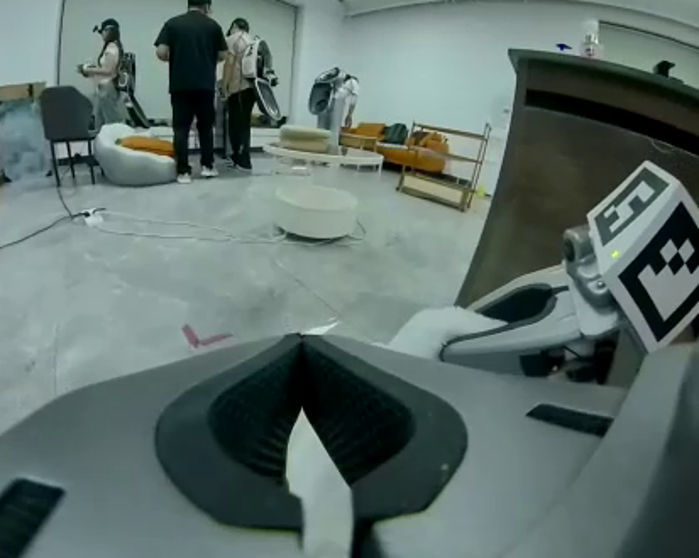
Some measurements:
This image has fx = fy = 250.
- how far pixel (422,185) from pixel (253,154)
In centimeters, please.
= 254
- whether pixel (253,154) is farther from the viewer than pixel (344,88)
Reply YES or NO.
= YES
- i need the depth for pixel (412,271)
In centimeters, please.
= 116
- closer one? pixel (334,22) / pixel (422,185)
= pixel (422,185)
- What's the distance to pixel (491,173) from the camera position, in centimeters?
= 298
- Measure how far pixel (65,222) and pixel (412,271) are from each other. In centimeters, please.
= 181
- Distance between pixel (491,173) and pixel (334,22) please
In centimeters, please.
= 372
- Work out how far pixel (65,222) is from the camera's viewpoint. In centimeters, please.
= 84
